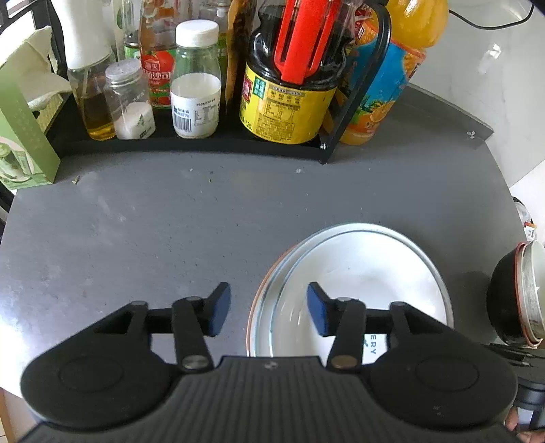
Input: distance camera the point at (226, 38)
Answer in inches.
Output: about 7.5 inches
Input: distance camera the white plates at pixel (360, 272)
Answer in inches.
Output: about 7.9 inches
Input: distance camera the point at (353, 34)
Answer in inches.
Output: about 6.9 inches
